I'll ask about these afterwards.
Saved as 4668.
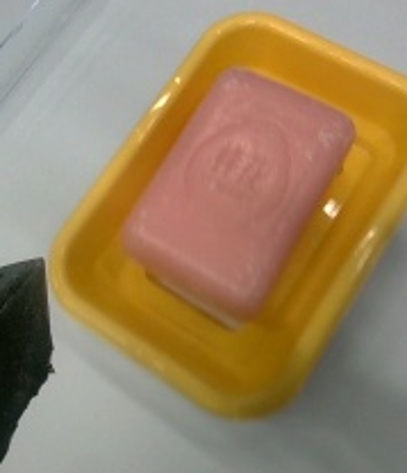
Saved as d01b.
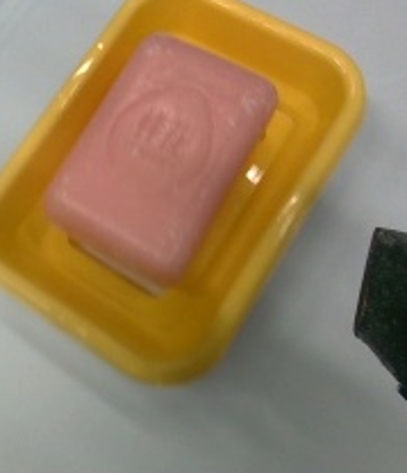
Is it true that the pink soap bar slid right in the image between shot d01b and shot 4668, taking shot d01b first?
yes
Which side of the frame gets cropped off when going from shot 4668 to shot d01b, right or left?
left
